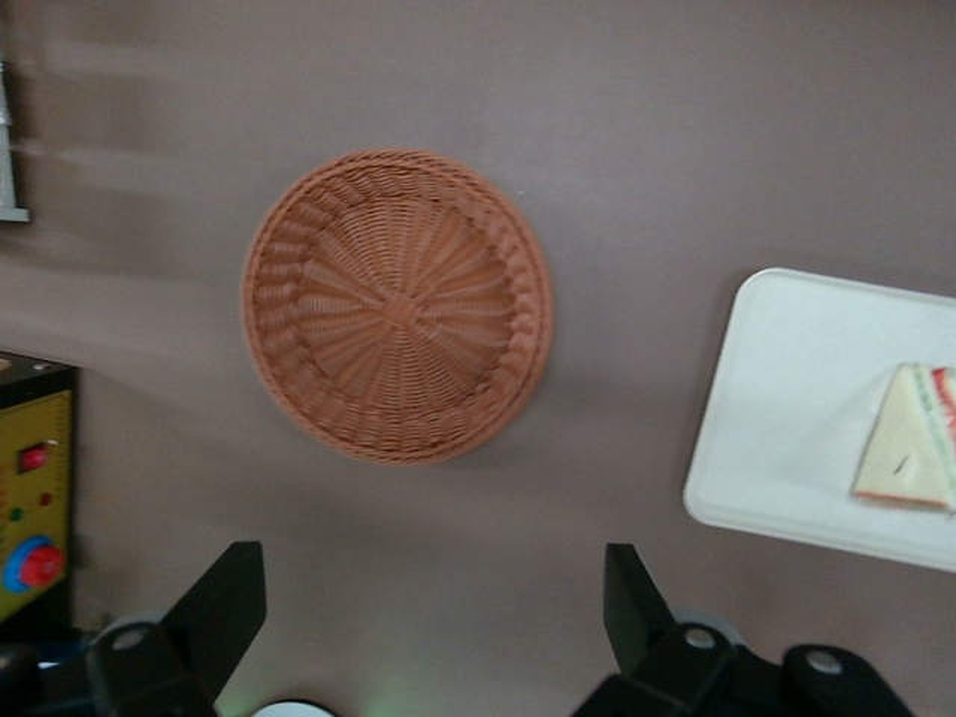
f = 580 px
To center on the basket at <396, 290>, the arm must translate left.
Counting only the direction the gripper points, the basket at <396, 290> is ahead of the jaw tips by 426 millimetres.
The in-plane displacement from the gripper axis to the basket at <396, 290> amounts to 70 millimetres to the left and 58 millimetres up.
